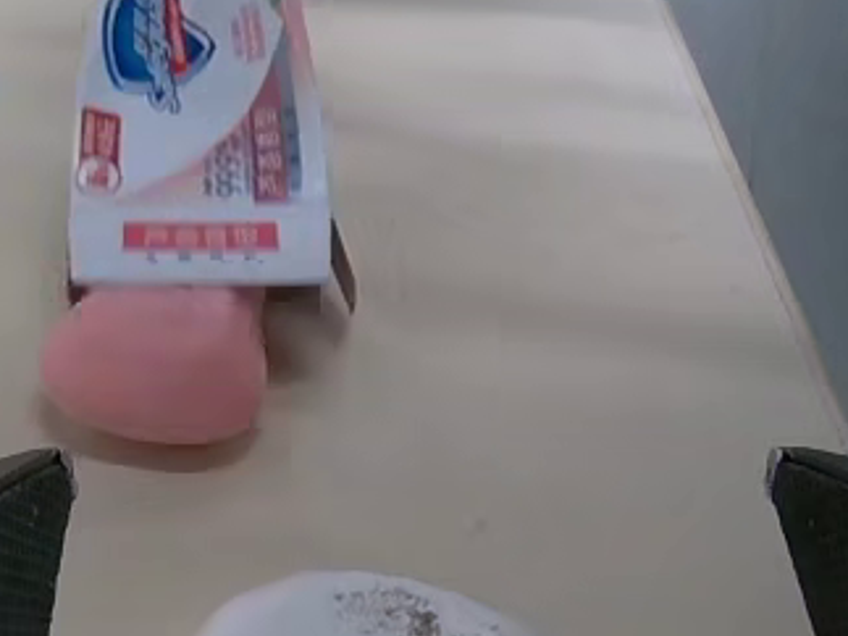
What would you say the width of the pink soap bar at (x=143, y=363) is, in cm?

4.9 centimeters

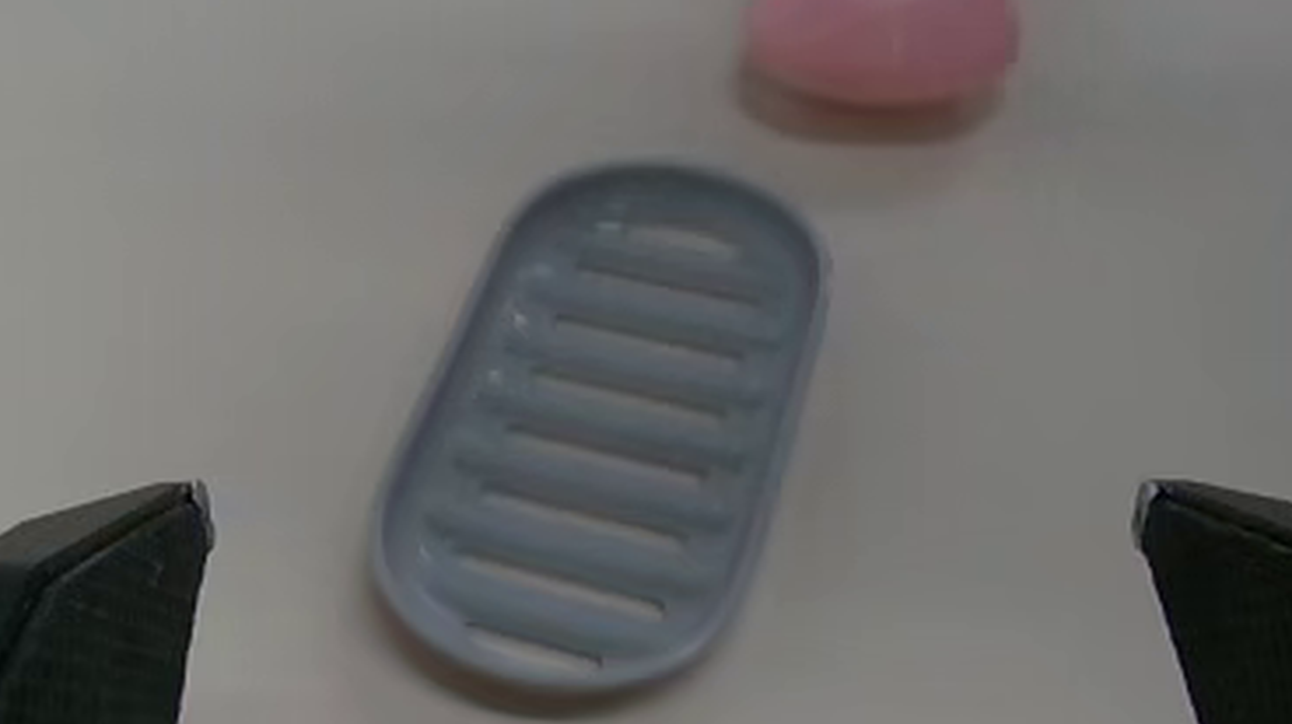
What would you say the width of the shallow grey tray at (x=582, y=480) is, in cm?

6.1 centimeters

